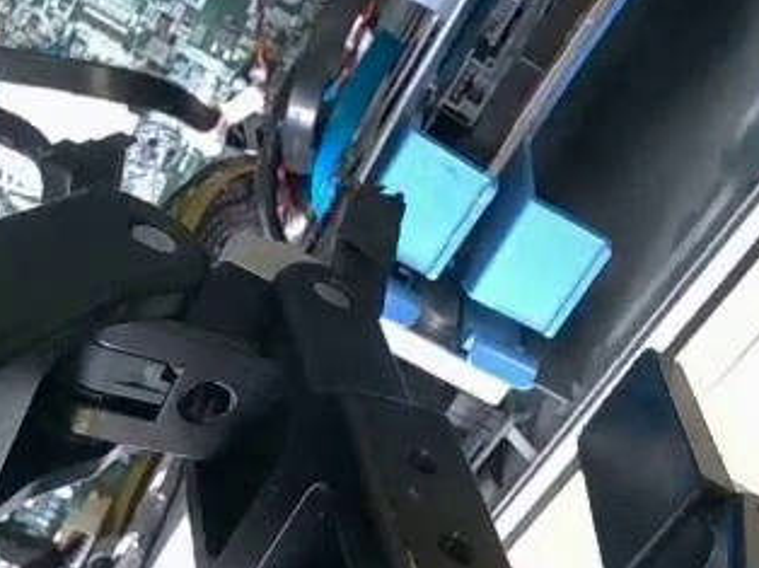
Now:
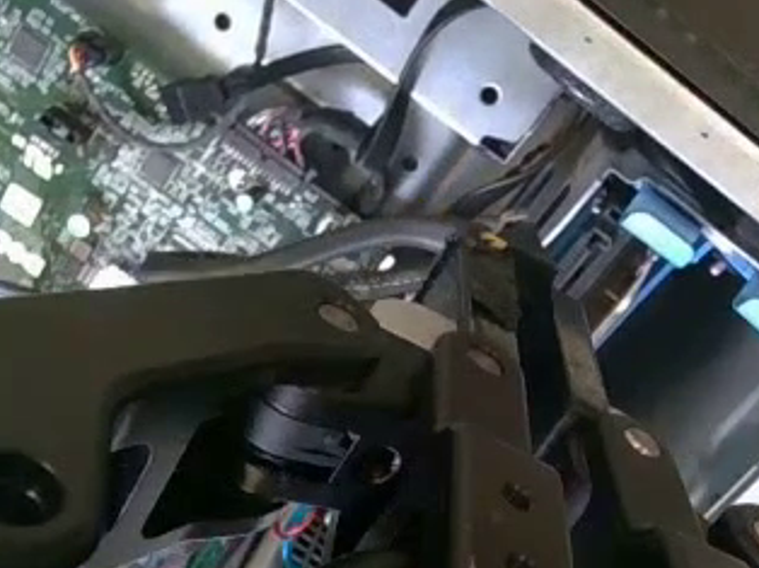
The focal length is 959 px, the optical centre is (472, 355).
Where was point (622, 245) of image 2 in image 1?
out of view
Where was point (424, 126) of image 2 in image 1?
out of view
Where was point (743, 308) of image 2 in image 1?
out of view
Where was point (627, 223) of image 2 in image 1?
out of view
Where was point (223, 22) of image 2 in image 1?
out of view
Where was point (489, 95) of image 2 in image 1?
out of view
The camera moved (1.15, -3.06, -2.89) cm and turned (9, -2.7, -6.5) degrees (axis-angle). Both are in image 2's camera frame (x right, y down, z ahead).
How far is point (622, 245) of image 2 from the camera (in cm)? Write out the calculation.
Same point in image 1: out of view, so can't triangulate
Estimated depth: about 21.0 cm
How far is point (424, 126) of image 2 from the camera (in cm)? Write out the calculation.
Same point in image 1: out of view, so can't triangulate
Estimated depth: about 34.4 cm
